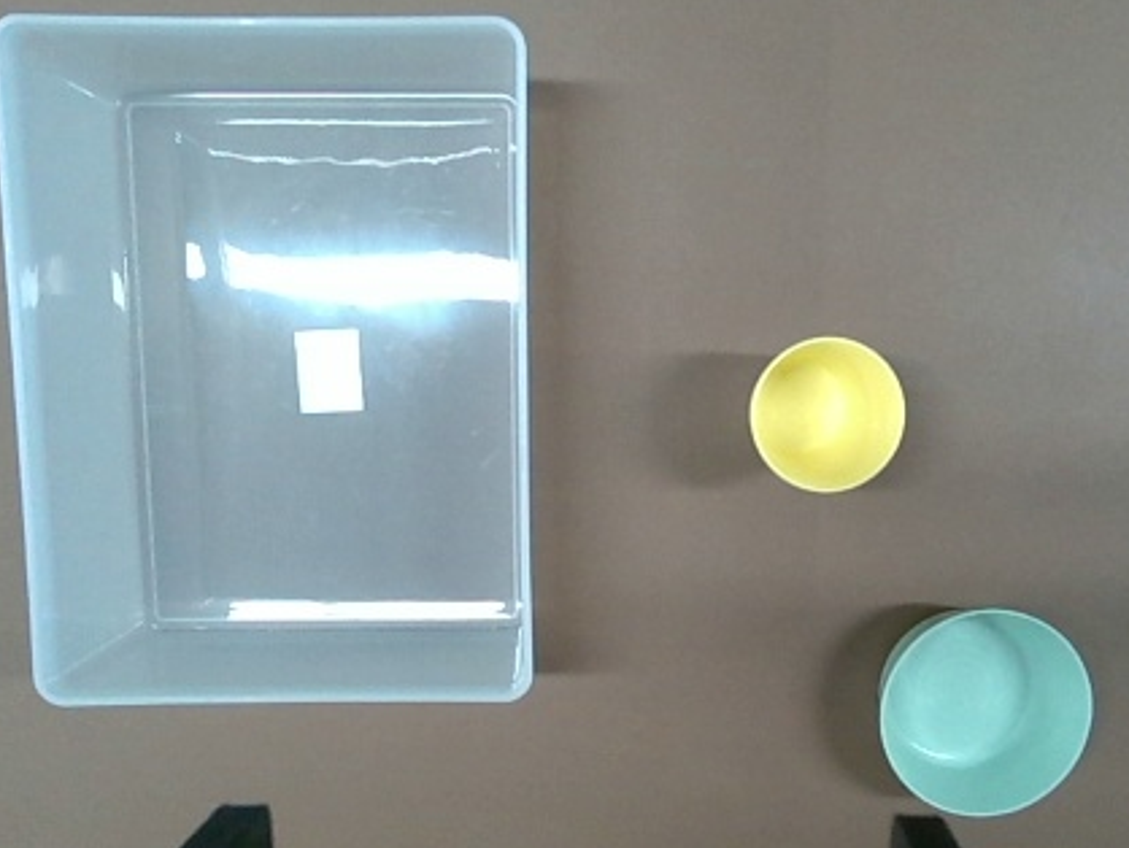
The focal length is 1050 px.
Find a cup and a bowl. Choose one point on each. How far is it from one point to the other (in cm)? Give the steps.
Cup: at (827, 414), depth ≈ 59.5 cm
Bowl: at (989, 708), depth ≈ 62.0 cm
Gap in the image plane ≈ 20.0 cm
Depth gap = 62.0 − 59.5 = 2.5 cm
Straight-line distance = √(gap in the image plane² + depth gap²) = √(20.0² + 2.5²) = 20.2 cm
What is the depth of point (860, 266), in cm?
58.9
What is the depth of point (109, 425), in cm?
56.4
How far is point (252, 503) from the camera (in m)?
0.59
